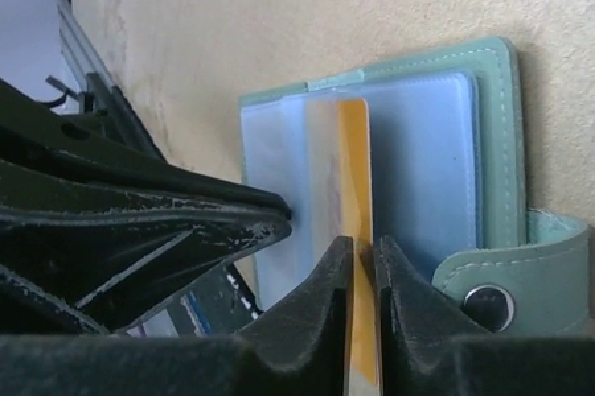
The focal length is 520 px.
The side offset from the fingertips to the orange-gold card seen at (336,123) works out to 0.9 centimetres left.
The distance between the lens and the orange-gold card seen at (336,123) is 16.5 centimetres.
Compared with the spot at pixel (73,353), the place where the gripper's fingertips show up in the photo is higher.
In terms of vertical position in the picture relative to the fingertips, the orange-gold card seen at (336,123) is further up.
